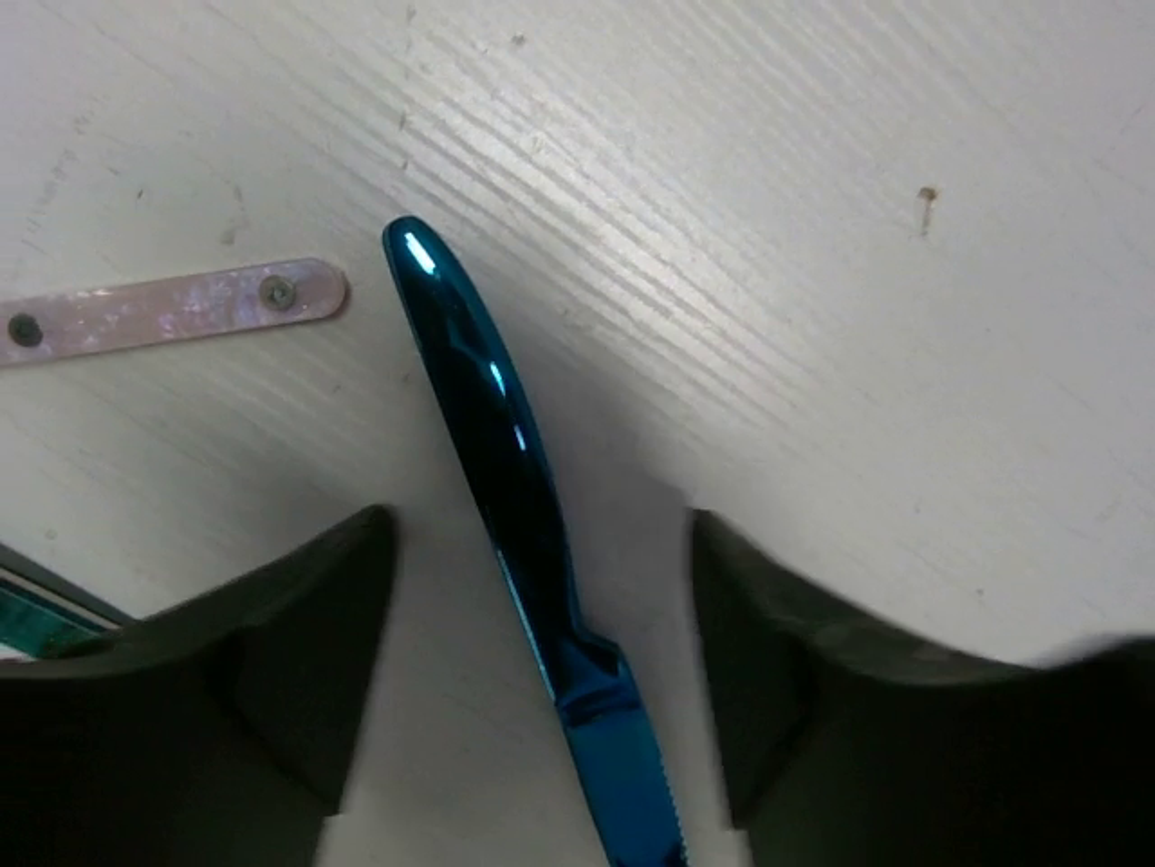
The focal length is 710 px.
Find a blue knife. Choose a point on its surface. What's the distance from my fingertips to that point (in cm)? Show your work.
Where the fingertips would meet: at (538, 520), depth ≈ 14.9 cm
Blue knife: at (471, 371), depth ≈ 13.9 cm
Forward = object depth - fingertip depth = 13.9 - 14.9 = -1.0 cm
Right of the fingertips ≈ -1.3 cm
Down from the fingertips ≈ -3.0 cm
Straight-line distance = √(forward² + right² + down²) = √((-1.0)² + (-1.3)² + (-3.0)²) = 3.4 cm
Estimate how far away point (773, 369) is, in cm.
15.1
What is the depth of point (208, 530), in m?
0.149
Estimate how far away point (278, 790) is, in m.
0.091
